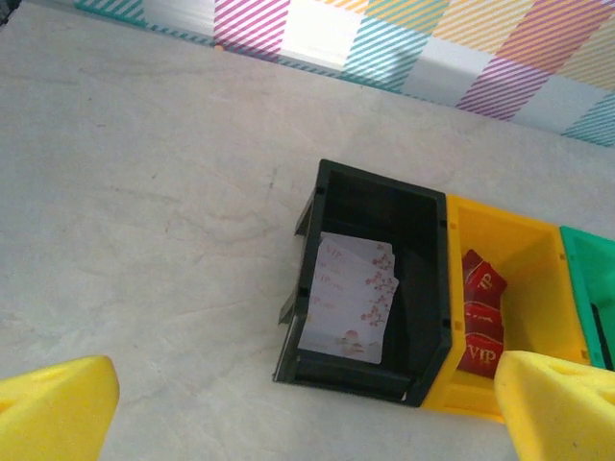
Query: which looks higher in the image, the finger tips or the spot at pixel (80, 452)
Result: the finger tips
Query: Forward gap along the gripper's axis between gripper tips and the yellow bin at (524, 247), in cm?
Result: 26cm
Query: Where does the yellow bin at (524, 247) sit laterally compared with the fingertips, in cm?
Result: right 22cm
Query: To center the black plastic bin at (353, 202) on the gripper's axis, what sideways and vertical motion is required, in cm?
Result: right 5cm, then down 6cm
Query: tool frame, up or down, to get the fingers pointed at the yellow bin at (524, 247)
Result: down
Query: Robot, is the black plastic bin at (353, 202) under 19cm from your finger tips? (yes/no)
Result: no
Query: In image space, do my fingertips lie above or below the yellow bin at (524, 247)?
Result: below
